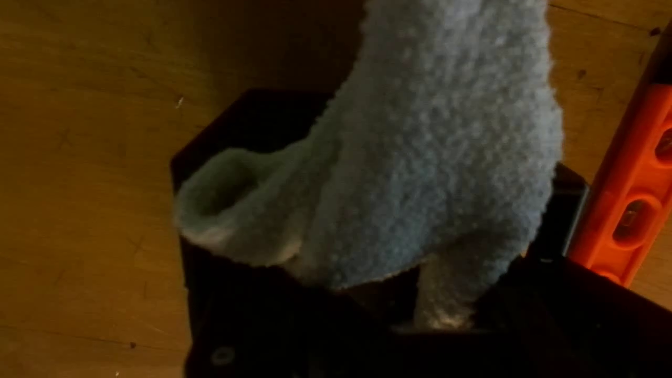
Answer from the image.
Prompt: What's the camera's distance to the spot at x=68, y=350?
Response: 31.5 centimeters

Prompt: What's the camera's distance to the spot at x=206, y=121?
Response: 25.3 centimeters

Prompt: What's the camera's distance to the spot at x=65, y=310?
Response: 30.2 centimeters

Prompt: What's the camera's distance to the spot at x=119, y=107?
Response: 24.8 centimeters

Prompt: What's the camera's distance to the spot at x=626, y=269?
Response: 28.2 centimeters

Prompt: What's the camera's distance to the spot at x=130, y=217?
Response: 27.6 centimeters

